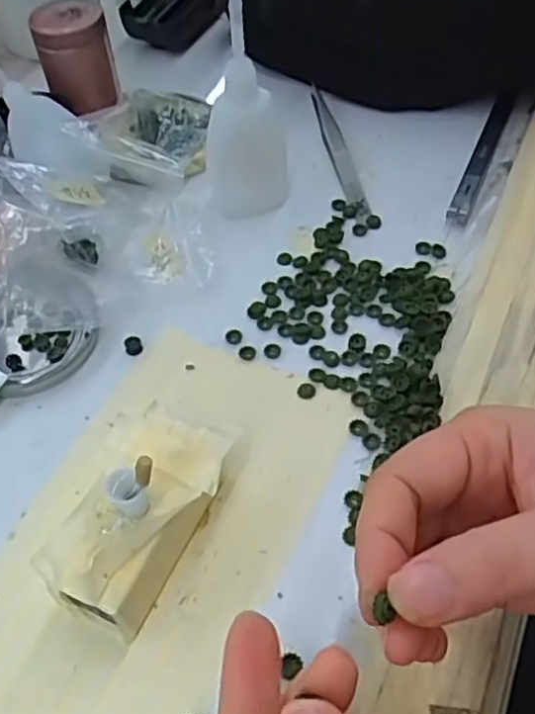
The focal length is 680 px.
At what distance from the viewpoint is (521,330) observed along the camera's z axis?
330mm

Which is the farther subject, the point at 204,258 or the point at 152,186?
the point at 152,186

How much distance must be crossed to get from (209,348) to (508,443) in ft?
0.551

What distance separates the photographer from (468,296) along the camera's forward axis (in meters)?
0.346

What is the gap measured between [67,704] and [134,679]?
1.01 inches

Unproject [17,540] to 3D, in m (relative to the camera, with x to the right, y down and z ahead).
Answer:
(-0.105, 0.077, 0.278)

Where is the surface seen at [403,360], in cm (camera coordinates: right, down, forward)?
(6.3, 0.2, 32.2)

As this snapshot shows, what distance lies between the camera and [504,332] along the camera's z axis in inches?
12.90

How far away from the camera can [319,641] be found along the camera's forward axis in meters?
0.249

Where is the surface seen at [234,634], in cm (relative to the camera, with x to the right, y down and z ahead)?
(-0.9, 7.7, 18.3)

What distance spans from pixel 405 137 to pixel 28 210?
23.5 centimetres

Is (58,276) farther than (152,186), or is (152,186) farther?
(152,186)

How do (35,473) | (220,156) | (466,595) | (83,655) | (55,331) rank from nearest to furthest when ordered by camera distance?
(466,595)
(83,655)
(35,473)
(55,331)
(220,156)

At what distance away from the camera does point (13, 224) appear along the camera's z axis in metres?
0.331

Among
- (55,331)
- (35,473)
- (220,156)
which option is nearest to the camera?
(35,473)

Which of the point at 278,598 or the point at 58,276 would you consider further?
the point at 58,276

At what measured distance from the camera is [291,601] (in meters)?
0.259

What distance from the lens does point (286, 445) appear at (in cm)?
30.2

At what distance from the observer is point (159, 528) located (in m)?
0.244

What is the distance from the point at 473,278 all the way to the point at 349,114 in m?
0.158

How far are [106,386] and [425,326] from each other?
0.155 m

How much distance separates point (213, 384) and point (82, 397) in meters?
0.062

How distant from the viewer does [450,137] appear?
437 mm
